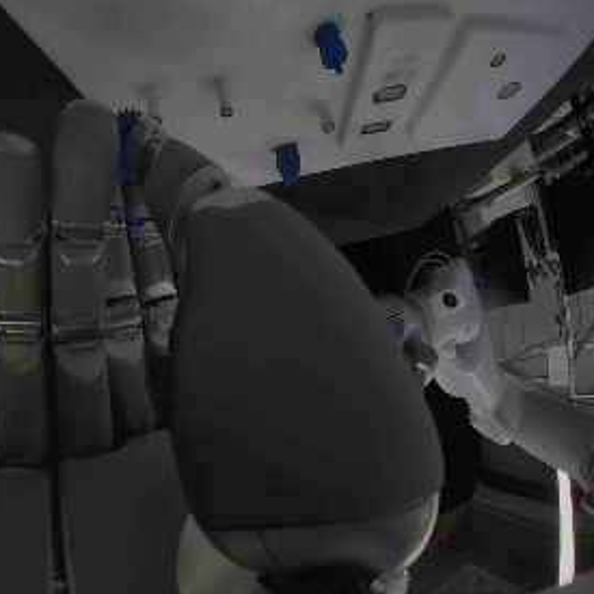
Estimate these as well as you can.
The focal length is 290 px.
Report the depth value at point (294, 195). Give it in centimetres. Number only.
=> 34.1
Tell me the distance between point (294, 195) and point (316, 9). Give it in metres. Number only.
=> 0.225
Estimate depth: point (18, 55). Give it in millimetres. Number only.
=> 72
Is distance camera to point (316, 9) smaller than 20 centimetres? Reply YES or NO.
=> YES
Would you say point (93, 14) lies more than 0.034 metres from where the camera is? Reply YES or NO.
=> YES
